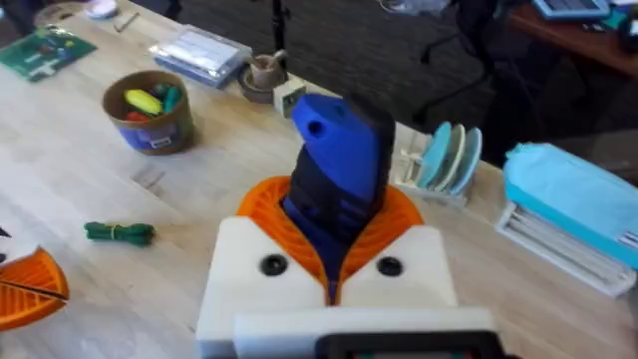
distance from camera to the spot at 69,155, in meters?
0.690 meters
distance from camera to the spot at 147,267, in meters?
0.558 meters
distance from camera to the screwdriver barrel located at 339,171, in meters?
0.162 meters
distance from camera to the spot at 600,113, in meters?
2.272 meters
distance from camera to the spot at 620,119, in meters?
2.254 meters
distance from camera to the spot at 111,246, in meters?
0.576 meters
